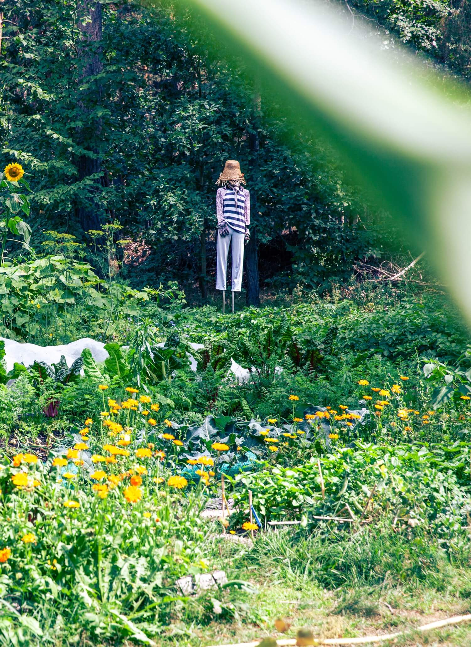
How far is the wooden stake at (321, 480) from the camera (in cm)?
1147.8
